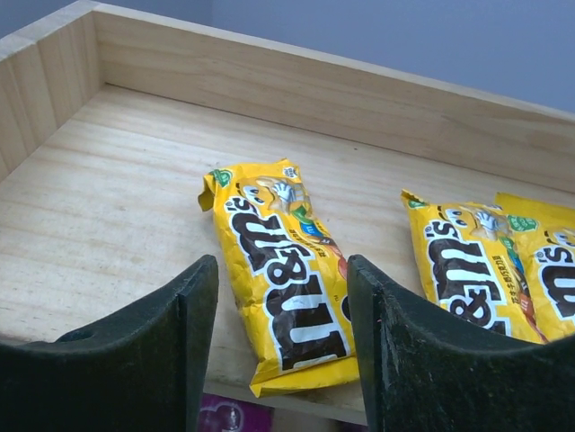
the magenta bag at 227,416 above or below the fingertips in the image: below
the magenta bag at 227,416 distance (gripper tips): 17.4 cm
